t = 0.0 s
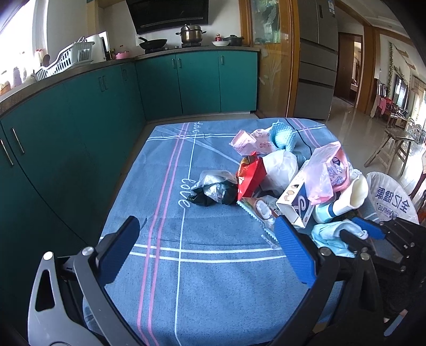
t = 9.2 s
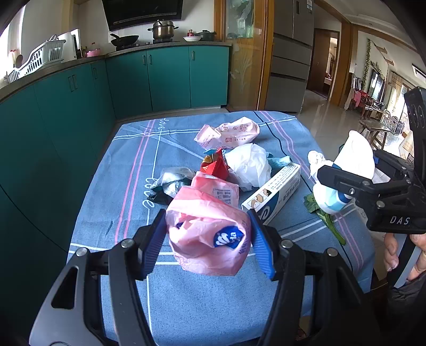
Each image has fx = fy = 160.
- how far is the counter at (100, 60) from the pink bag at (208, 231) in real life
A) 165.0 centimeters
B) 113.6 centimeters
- A
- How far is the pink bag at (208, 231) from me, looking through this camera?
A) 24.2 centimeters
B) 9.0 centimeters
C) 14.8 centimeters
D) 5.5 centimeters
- B
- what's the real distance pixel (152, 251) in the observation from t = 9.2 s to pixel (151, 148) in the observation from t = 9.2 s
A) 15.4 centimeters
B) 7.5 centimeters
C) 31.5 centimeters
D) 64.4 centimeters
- C
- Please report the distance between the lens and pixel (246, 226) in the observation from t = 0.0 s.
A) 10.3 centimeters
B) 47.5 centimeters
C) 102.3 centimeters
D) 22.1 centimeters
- D
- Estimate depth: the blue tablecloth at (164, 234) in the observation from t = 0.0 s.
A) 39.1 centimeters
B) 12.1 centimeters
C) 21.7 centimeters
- C
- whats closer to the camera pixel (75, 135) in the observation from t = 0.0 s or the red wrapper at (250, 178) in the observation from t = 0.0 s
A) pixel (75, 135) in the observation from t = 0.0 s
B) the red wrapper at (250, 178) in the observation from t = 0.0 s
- B
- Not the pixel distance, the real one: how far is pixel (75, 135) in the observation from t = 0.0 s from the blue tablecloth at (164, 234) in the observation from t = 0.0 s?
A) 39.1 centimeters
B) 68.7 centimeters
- B
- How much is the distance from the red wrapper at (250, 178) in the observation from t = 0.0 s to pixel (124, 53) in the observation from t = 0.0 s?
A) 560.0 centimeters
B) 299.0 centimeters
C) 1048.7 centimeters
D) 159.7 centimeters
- D
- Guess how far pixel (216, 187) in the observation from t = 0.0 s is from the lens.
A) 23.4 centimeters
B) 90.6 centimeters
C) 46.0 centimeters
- A
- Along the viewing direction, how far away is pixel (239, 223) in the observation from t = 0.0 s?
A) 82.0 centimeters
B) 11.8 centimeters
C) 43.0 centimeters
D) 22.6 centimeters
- D
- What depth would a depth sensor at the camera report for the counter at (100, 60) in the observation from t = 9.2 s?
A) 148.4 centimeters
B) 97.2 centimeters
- B
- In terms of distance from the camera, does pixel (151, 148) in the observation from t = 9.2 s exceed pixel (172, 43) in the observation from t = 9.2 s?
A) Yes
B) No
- B
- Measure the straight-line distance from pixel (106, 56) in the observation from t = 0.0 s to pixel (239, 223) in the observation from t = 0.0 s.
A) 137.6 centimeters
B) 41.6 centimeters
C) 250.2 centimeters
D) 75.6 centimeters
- A
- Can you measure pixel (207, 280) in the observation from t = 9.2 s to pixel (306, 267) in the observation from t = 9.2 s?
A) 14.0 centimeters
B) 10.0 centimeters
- A
